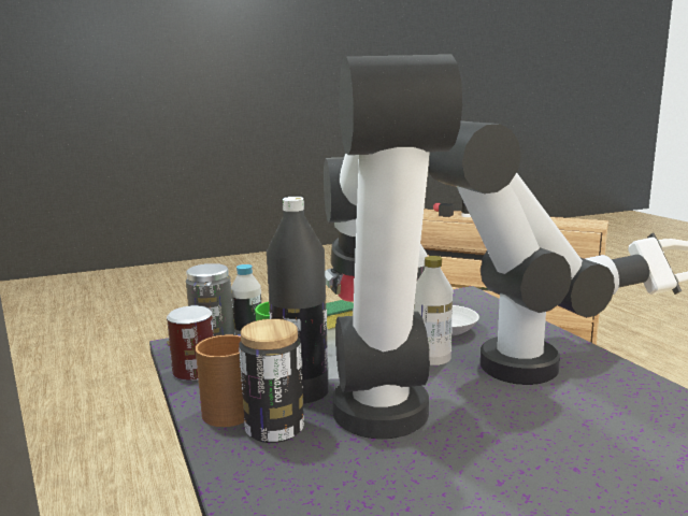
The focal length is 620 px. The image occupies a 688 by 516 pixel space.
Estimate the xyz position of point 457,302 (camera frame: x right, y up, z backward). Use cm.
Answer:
(25.1, -9.9, -137.4)

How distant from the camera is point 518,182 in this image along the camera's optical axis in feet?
3.075

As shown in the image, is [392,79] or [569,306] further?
[569,306]

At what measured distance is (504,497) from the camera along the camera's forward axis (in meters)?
0.729

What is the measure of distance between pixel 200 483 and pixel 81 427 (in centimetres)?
180.9

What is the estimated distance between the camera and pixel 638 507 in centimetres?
70.8

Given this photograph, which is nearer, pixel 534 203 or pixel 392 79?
pixel 392 79

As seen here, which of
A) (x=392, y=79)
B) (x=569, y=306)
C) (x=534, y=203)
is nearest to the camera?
(x=392, y=79)

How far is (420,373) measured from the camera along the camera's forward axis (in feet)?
2.791

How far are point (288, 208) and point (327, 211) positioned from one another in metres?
0.157

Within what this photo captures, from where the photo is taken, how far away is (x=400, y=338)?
0.833 metres

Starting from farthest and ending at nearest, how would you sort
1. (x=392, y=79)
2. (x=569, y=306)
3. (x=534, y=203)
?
(x=569, y=306), (x=534, y=203), (x=392, y=79)

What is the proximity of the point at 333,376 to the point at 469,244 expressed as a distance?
69.73 inches

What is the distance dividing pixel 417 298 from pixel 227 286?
0.351m

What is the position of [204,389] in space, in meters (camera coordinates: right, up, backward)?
(-0.200, -0.189, -0.882)

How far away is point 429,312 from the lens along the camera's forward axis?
3.437 feet

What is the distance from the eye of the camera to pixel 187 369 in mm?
1019

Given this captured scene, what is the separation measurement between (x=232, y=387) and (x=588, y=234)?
1.982 meters

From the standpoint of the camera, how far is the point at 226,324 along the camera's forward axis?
1.147m

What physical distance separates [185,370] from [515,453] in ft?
1.752

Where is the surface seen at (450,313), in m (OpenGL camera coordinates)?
(0.184, -0.095, -1.064)

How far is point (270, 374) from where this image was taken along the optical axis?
2.669ft
